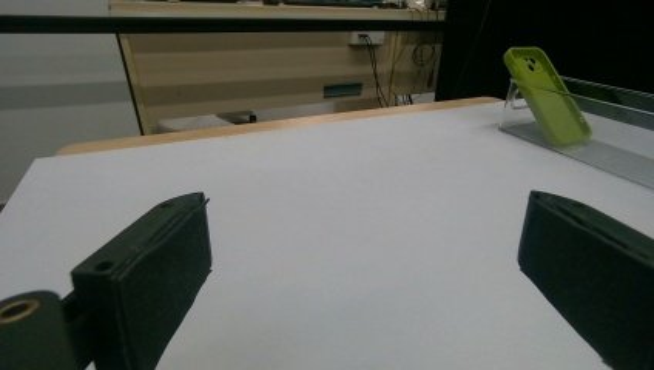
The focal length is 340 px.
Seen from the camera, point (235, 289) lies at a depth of 0.210 m.
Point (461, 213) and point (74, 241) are 0.307 m apart.
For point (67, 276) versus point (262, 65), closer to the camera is point (67, 276).
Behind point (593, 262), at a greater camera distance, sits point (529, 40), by 1.123 m.
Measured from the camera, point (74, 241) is 0.243 m away.
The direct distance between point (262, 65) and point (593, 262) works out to 1.486 m.
